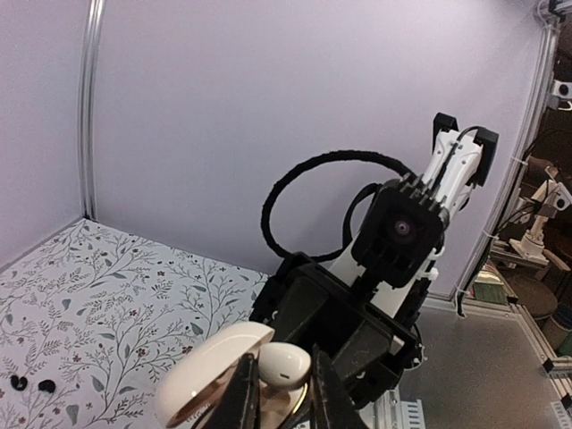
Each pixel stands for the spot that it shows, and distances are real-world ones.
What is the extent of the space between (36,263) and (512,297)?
1260 mm

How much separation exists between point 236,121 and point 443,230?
55.9cm

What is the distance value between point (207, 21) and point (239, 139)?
27.2cm

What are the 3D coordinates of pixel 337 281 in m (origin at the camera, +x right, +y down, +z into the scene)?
(0.033, 0.043, 0.182)

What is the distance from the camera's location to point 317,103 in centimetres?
57.6

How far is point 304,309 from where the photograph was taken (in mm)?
147

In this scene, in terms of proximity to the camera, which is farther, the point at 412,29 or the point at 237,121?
the point at 237,121

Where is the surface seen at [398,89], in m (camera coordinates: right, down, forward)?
(0.224, -0.236, 0.537)

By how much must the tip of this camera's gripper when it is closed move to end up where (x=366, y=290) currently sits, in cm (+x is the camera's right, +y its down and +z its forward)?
(4.8, -0.5, 7.5)

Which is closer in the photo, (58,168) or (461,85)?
(461,85)

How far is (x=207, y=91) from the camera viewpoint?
60.3cm

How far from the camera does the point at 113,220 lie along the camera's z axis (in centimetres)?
77.2

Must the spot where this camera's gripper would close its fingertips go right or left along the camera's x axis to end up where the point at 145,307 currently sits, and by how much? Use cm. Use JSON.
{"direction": "left", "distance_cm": 25.1}

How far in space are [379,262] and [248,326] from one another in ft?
0.246

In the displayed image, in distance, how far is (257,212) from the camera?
68.4 centimetres

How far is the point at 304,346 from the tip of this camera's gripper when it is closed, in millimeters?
85

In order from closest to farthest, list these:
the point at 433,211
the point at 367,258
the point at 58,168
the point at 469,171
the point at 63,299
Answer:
the point at 433,211
the point at 367,258
the point at 469,171
the point at 63,299
the point at 58,168

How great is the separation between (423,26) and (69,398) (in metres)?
0.858

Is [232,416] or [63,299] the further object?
[63,299]

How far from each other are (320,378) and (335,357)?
59mm

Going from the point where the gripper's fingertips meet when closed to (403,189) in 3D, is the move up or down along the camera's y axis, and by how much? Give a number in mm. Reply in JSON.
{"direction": "up", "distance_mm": 61}

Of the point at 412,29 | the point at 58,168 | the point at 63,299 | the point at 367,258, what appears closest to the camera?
the point at 367,258

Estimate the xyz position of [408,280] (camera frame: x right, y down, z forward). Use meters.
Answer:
(0.061, 0.034, 0.138)

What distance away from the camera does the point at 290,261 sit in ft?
0.623

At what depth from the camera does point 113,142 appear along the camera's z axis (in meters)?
0.685

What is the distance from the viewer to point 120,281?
0.536 m

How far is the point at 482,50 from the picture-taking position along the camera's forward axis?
1.538 feet
